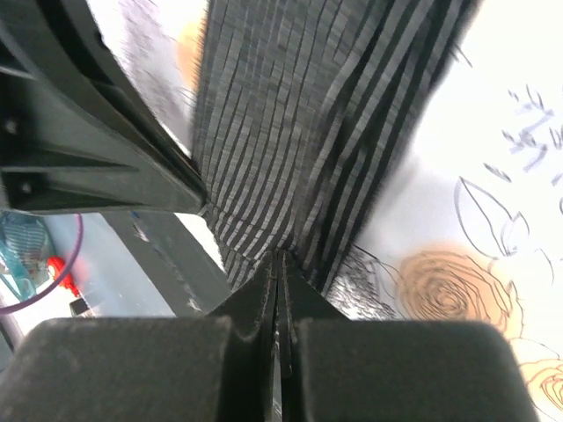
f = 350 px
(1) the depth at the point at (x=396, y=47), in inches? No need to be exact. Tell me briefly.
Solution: In this image, the depth of the point at (x=396, y=47) is roughly 4 in.
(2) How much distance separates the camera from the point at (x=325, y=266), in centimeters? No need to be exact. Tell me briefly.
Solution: The camera sees the point at (x=325, y=266) at a depth of 14 cm.
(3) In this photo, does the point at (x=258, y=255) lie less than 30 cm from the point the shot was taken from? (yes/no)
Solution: yes
